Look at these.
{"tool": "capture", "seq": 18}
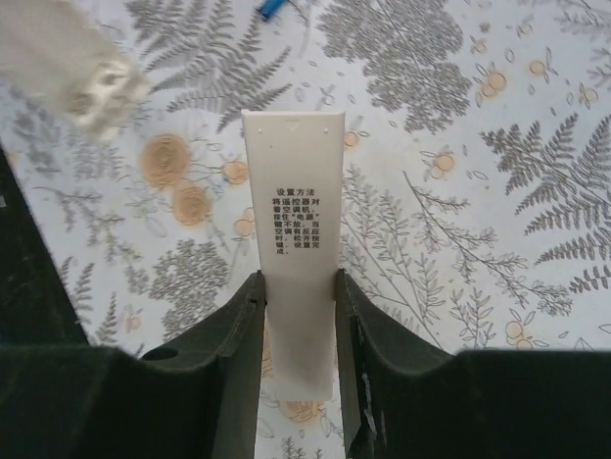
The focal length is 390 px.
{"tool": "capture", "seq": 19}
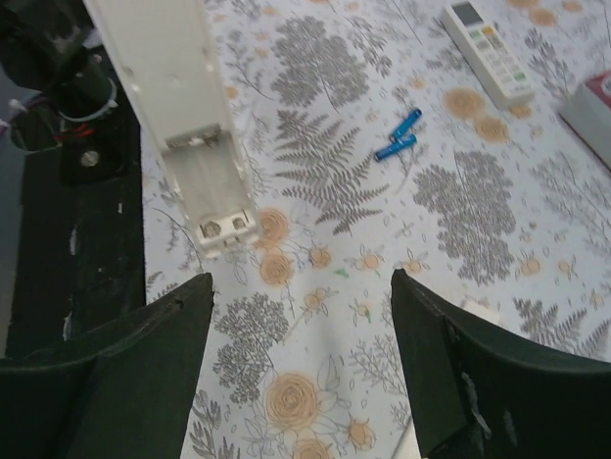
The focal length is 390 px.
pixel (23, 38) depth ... 31 centimeters
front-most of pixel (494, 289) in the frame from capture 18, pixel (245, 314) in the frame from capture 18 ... Pixel (245, 314) in the frame from capture 18
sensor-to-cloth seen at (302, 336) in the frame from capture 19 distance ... 31 centimeters
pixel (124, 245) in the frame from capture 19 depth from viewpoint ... 36 centimeters
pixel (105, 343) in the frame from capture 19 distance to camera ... 8 centimeters
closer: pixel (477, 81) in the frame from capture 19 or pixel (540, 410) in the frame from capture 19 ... Pixel (540, 410) in the frame from capture 19
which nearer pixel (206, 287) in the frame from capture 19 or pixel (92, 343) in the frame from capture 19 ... Pixel (92, 343) in the frame from capture 19
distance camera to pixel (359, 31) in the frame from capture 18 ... 26 centimeters
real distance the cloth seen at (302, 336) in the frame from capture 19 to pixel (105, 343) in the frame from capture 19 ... 24 centimeters
